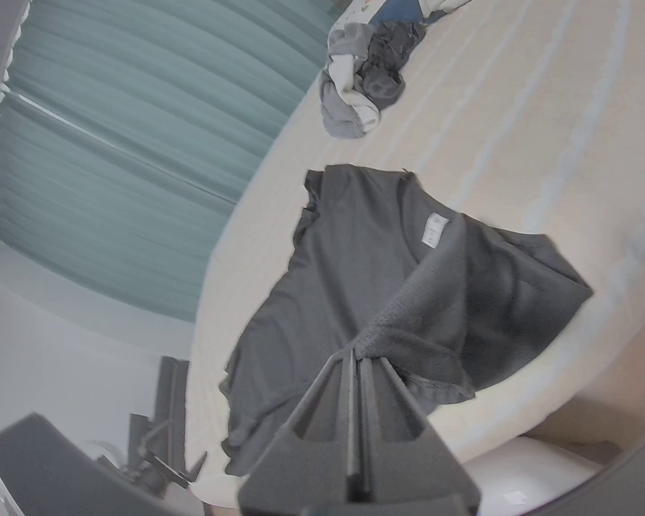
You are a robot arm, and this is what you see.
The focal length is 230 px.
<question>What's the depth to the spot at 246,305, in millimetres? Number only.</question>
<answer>597</answer>
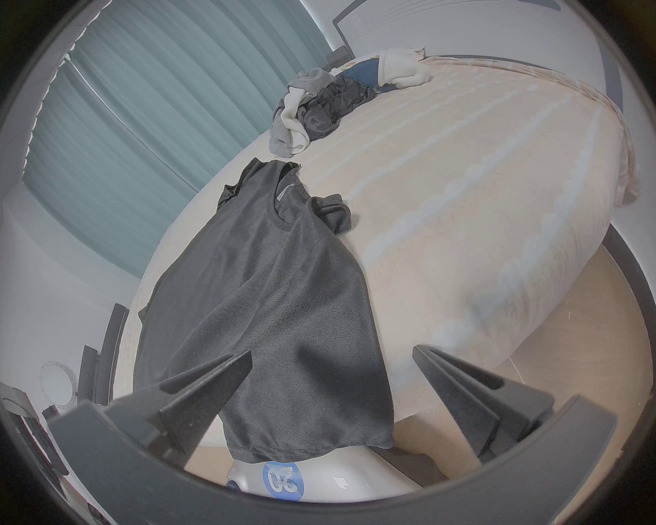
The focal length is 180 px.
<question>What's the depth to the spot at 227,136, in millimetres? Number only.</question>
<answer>1172</answer>
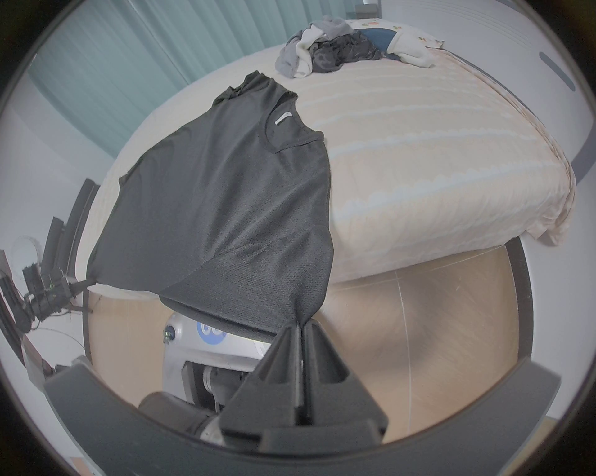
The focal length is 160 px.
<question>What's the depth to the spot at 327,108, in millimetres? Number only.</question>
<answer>221</answer>
